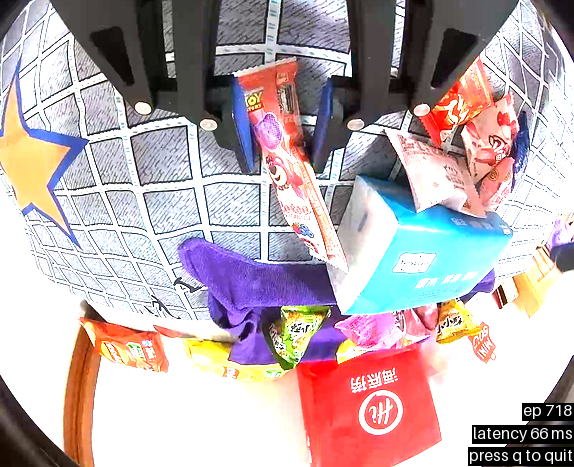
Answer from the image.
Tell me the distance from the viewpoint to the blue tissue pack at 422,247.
10.0 cm.

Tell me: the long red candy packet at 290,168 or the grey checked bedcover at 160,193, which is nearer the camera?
The long red candy packet.

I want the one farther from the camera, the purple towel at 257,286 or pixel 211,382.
Pixel 211,382.

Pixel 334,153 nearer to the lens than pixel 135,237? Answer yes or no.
Yes.

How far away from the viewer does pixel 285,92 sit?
9.5 cm.

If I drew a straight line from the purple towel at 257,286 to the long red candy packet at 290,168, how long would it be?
9.6 cm.

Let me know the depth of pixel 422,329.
23.3 cm.

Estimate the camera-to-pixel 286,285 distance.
16.8 cm.

